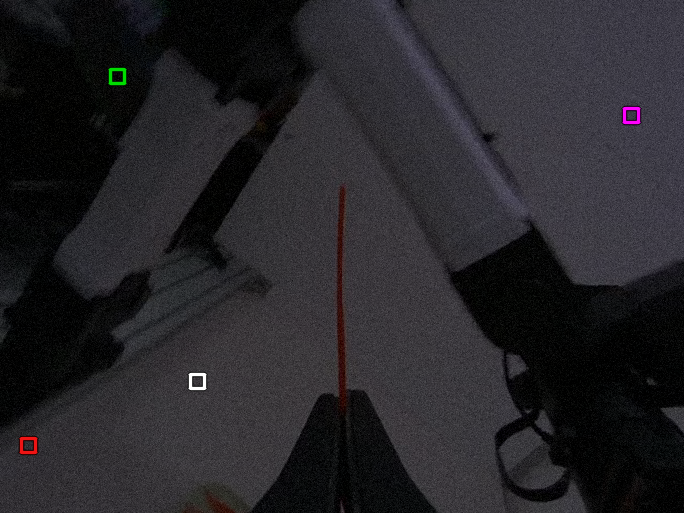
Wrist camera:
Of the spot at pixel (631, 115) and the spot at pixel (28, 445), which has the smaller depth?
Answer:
spot at pixel (28, 445)
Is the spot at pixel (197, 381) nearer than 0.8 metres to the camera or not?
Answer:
Yes
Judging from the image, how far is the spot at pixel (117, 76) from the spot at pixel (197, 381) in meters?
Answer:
0.416
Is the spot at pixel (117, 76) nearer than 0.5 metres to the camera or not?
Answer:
Yes
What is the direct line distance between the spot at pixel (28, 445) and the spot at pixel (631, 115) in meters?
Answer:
0.895
